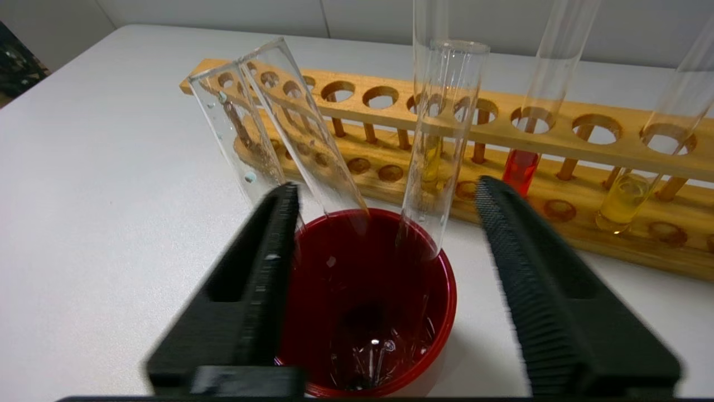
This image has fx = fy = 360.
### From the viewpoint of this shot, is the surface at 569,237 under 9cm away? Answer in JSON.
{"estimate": false}

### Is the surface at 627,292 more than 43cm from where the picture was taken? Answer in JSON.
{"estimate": false}

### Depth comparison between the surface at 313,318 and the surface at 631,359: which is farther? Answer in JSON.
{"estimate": "surface at 313,318"}

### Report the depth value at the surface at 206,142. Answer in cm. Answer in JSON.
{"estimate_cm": 36.4}

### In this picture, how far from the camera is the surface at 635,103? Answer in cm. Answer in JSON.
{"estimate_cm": 30.6}

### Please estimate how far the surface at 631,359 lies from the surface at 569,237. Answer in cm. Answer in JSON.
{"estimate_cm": 17.8}

